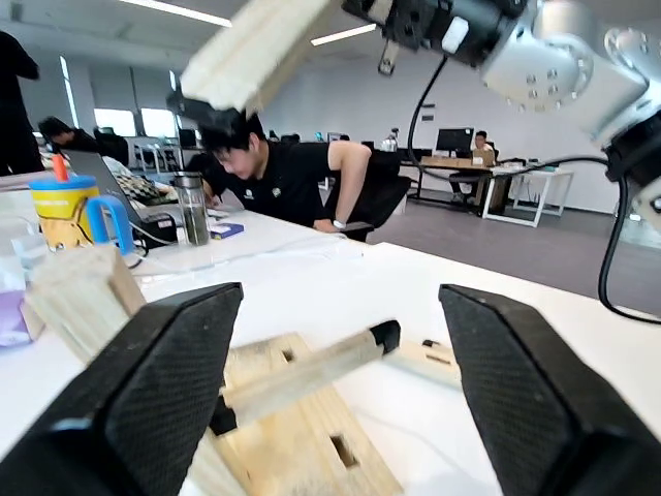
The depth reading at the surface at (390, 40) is 23.2cm.
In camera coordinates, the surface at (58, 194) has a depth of 44.3cm.
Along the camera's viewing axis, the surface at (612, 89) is 20.5cm out.
